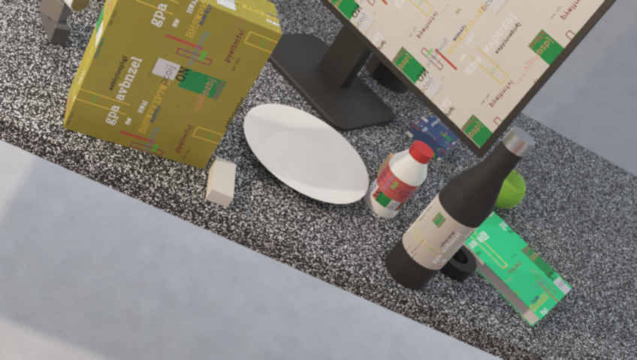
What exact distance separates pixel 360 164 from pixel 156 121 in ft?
1.05

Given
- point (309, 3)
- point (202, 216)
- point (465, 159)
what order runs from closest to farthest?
point (202, 216) < point (465, 159) < point (309, 3)

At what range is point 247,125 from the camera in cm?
94.2

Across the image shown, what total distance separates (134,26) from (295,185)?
285 millimetres

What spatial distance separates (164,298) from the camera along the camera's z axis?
1694 mm

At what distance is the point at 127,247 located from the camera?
1746mm

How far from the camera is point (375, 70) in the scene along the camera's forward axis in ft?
4.21

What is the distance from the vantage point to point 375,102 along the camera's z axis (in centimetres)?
119.8

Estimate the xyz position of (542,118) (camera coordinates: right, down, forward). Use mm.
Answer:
(1114, -308, 3676)

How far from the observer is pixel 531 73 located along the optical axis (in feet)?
3.18

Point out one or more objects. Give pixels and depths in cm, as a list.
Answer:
- block [221, 181]: 82.8 cm
- book [515, 269]: 102.2 cm

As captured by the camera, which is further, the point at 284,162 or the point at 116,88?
the point at 284,162

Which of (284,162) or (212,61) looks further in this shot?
(284,162)

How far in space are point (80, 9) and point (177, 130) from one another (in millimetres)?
197

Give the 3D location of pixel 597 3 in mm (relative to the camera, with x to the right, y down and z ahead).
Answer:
(341, -216, 904)

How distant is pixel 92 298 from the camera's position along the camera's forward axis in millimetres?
1590

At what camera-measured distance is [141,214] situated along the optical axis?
1853mm

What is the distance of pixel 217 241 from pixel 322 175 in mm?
1001
